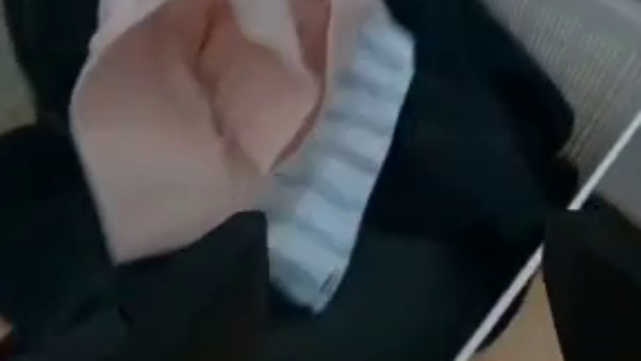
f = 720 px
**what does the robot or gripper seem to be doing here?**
it looks like it's handling or sorting a pile of clothes.

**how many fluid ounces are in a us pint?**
16 fluid ounces

**Which one is closer to the lens, the point at (490,76) or the point at (350,157), in this image?**
point at (350,157)

**What depth would a depth sensor at the camera report for the point at (359,88) (centimeters)?**
33.7

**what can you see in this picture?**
pink fabric, striped fabric, dark fabric, a textured light surface, a thin white strip

**Is the point at (116,219) nearer the camera than the spot at (597,47) is? Yes or no?**
Yes

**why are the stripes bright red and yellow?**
they aren't, the stripes are pale blue and grayish.

